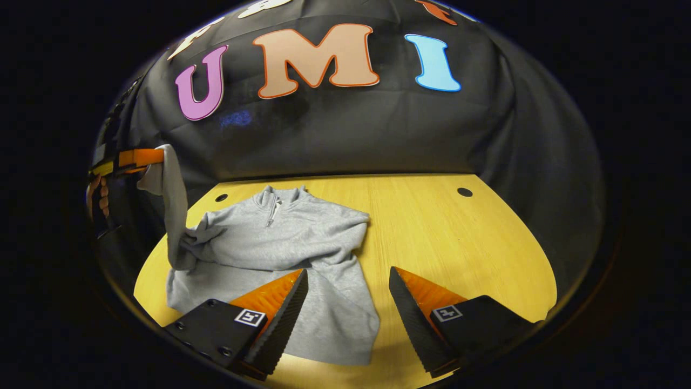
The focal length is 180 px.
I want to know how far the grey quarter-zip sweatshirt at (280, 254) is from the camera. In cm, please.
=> 26.9 cm
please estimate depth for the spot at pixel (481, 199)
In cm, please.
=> 43.5 cm
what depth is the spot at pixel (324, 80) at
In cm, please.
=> 40.5 cm
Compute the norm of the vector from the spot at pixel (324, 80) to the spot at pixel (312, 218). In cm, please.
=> 45.6 cm
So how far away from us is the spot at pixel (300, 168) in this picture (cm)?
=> 61.3 cm
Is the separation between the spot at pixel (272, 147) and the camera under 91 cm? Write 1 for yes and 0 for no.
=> 1
